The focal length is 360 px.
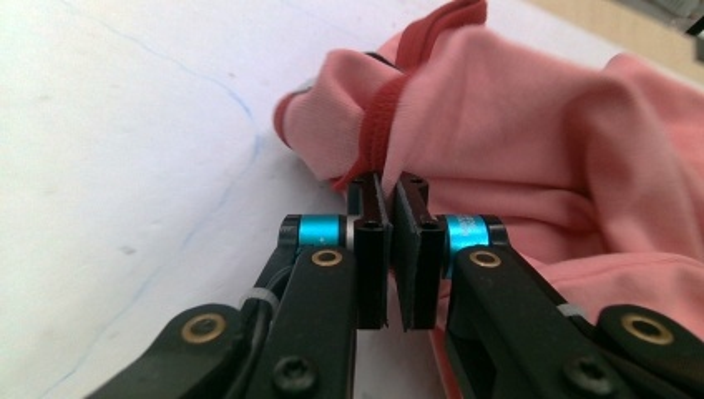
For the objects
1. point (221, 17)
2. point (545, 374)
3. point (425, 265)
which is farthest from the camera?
point (221, 17)

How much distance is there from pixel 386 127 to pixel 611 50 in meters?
0.209

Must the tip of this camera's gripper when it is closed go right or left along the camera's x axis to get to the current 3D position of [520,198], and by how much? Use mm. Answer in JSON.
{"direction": "right", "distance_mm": 49}

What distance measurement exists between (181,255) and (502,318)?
3.79 inches

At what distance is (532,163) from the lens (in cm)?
12.4

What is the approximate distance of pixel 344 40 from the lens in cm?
17.9

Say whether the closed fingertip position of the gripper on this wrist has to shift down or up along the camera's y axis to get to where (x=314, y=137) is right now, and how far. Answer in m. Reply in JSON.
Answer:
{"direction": "up", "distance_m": 0.027}

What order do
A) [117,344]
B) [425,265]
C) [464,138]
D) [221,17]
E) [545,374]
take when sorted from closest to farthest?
[545,374], [425,265], [117,344], [464,138], [221,17]

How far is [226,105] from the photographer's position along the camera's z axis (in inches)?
5.72

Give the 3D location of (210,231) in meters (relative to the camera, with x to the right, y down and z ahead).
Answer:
(-0.047, 0.011, 0.119)

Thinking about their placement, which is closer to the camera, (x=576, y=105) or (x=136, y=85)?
(x=576, y=105)

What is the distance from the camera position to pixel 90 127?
12.9cm

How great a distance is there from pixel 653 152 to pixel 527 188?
0.118 ft

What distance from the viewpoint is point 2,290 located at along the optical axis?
9.9cm

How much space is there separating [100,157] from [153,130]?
0.020 metres

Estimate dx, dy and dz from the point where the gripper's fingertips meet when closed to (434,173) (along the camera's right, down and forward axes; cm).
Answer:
(1.7, -1.6, 0.3)

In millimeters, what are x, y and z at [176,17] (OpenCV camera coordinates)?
(-81, -84, 165)

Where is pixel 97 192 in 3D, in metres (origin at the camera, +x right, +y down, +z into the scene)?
(-0.084, -0.002, 0.118)

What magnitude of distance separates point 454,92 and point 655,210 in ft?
0.255

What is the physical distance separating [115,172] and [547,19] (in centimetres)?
25.2

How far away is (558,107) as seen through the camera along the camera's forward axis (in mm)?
121

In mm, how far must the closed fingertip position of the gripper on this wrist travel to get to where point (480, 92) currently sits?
56

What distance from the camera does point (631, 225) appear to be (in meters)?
0.125

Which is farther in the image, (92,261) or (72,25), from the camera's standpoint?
(72,25)

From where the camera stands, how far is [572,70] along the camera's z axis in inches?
4.28

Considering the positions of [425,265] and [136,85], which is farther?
[136,85]

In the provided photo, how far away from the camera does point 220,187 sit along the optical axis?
127mm
